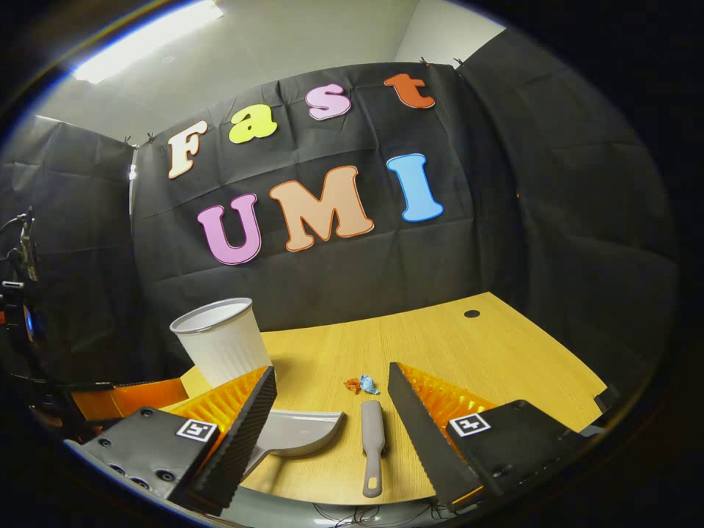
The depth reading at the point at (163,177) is 84 centimetres.
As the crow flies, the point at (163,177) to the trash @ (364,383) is 129 centimetres.
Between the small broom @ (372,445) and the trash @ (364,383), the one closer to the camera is the small broom.
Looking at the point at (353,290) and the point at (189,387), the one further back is the point at (353,290).
